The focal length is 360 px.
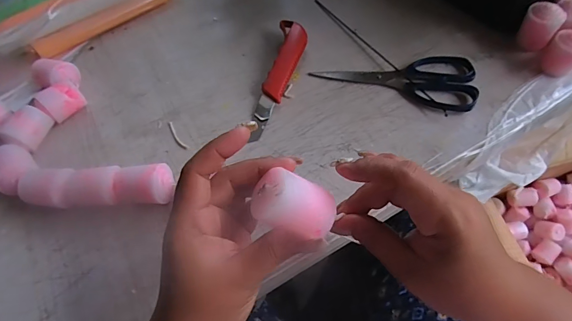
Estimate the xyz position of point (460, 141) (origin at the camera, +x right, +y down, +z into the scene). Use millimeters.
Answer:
(183, -20, 376)

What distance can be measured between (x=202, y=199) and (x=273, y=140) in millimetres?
183

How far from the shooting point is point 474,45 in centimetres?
44.2

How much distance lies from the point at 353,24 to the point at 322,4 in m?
0.06

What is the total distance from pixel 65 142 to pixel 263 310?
326mm

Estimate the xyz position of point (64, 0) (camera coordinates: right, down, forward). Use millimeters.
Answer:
(-257, -186, 418)

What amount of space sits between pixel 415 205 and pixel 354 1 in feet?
1.29

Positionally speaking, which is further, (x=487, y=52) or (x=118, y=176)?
(x=487, y=52)

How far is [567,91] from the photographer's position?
1.318 ft

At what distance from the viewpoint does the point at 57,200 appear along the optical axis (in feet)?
1.11

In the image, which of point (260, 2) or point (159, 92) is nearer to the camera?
point (159, 92)

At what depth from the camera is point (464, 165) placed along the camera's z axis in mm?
384

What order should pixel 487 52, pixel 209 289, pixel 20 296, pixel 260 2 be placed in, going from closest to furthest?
pixel 209 289, pixel 20 296, pixel 487 52, pixel 260 2

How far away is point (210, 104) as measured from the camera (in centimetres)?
42.3

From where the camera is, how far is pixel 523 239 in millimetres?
730

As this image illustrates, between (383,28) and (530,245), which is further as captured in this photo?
(530,245)

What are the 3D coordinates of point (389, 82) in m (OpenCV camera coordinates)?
(0.120, -0.091, 0.417)

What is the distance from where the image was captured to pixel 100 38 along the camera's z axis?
0.49 metres

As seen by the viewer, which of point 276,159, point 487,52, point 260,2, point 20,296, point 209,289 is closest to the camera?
point 209,289

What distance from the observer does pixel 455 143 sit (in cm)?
37.5

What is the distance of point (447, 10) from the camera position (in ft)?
1.58

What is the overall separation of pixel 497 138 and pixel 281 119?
0.23 metres

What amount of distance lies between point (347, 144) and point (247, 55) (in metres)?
0.18
